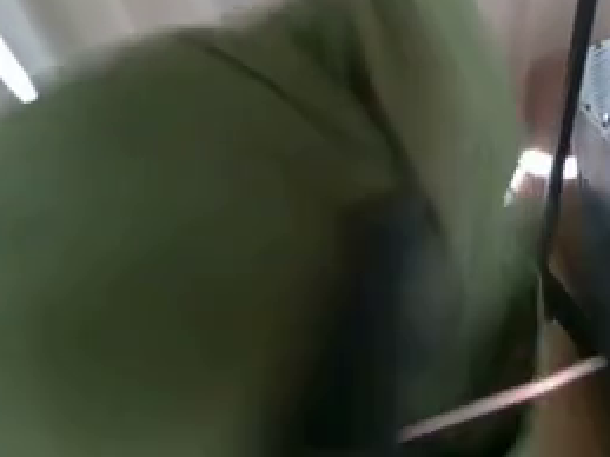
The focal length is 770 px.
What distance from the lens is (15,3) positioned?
72.8 cm

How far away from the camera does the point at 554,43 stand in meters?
1.149

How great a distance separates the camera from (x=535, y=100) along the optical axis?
4.043 ft

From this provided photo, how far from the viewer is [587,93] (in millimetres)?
1027

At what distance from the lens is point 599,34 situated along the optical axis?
115.1 cm

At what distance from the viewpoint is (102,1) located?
0.800 m

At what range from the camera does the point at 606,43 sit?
0.991 m
